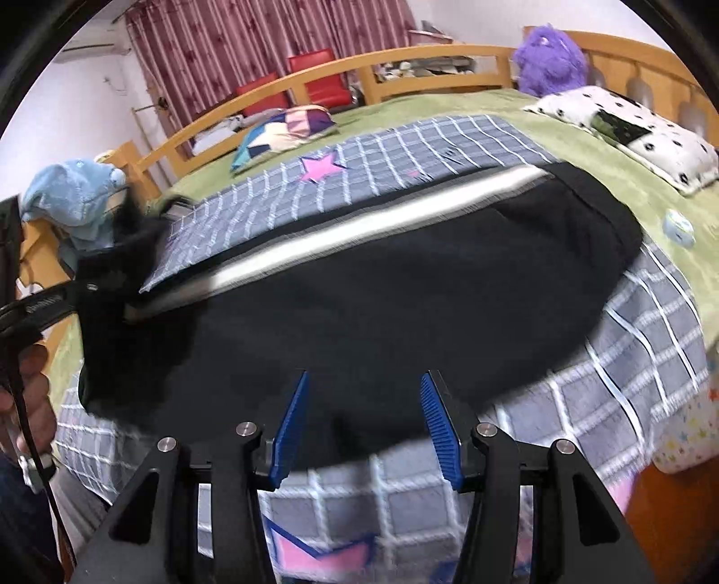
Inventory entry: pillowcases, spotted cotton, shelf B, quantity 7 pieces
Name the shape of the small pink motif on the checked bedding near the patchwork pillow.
Star
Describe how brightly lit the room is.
Brightly and evenly lit
Pixel (486, 413) to pixel (512, 181), how far (centimeters)? Answer in JSON.
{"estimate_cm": 23.1}
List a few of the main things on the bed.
Black garment, checked bedding, pillows, purple fuzzy item
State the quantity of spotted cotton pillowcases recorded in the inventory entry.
The entry records 7 pieces.
What distance separates pixel (512, 181) from the camera (centimeters)? Answer in JSON.
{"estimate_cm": 24.1}
Is the patchwork pillow located at (282, 134) in excess of 100 cm from the lens? Answer in JSON.
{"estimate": false}
